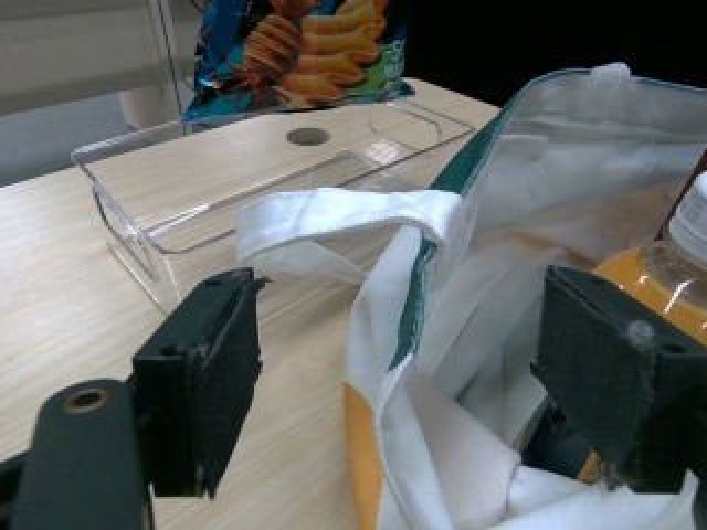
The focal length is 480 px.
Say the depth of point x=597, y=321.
3.0 in

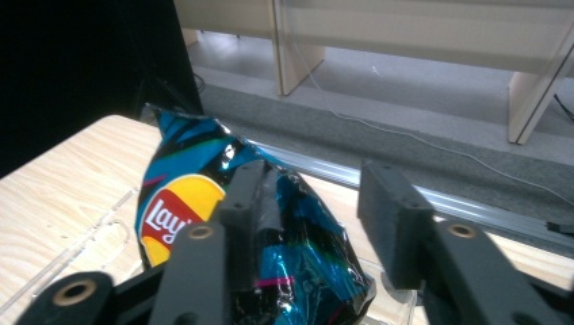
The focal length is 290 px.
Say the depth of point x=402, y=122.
59.4 in

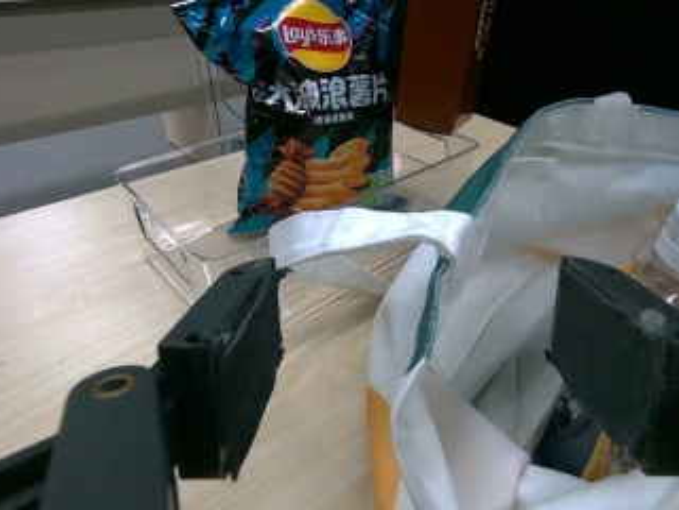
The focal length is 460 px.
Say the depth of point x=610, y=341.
3.0 in

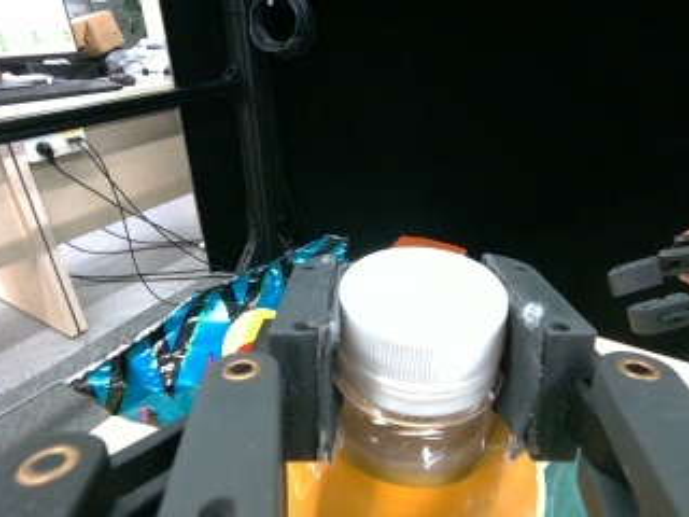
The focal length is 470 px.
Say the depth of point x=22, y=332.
65.3 in

